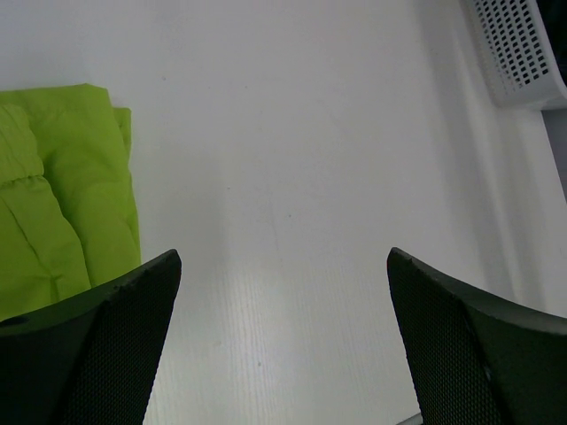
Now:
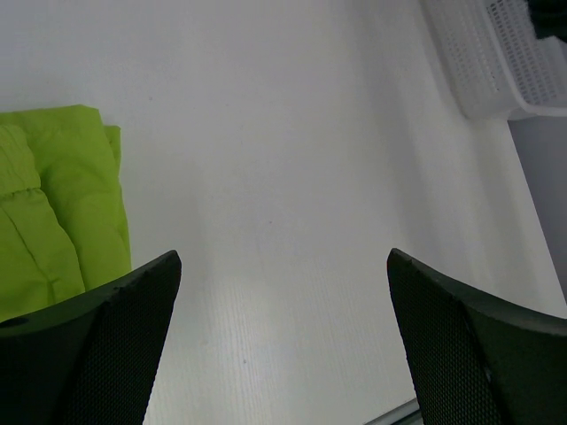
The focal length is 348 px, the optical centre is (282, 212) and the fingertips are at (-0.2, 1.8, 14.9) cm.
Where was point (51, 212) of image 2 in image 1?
[55, 202]
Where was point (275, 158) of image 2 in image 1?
[296, 149]
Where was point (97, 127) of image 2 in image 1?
[105, 109]
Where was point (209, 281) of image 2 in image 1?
[224, 278]
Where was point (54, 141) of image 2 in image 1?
[59, 123]
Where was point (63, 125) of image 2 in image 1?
[68, 106]
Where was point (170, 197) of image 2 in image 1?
[183, 189]
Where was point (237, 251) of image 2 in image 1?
[254, 246]
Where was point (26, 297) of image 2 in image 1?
[27, 295]
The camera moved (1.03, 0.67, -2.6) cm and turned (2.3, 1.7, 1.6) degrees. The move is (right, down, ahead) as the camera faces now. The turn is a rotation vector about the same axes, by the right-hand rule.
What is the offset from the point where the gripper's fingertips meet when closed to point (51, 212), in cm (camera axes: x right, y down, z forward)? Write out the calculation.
Match in image 1: (55, 202)
Lens distortion: small
Corrected for the turn = (55, 202) rotated by (-2.3, -1.7, -1.6) degrees = (40, 223)
Parallax in x = 40 - 51 = -11 px
Pixels from centre = 40 - 282 = -242 px
Depth = (focal length × move right - pixels from centre × move ahead) / parallax = (348 × 1.03 - (-242) × (-2.6)) / (-11) = (358.44 - 629.2) / (-11) = -270.76 / (-11) = 24.6 cm
Right of the camera ≈ -16.5 cm
Down from the camera ≈ 0.0 cm
From the fingertips = (right, down, depth) - fingertips = (-16.5, 0.0, 24.6) - (-0.2, 1.8, 14.9) = (-16.3, -1.8, 9.7) cm
Between the fingers? no
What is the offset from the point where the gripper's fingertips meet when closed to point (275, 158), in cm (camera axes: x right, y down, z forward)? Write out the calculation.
Match in image 1: (296, 149)
Lens distortion: small
Corrected for the turn = (296, 149) rotated by (-2.3, -1.7, -1.6) degrees = (284, 163)
Parallax in x = 284 - 275 = 9 px, too small to triangulate
Depth ≈ 40.5 cm
Right of the camera = (x - centre x) × depth / focal length = (275 - 282) × 40.5 / 348 = -0.8 cm
Down from the camera = (y - centre y) × depth / focal length = (158 - 212) × 40.5 / 348 = -6.3 cm
From the fingertips = (right, down, depth) - fingertips = (-0.8, -6.3, 40.5) - (-0.2, 1.8, 14.9) = (-0.6, -8.1, 25.6) cm
Between the fingers? no
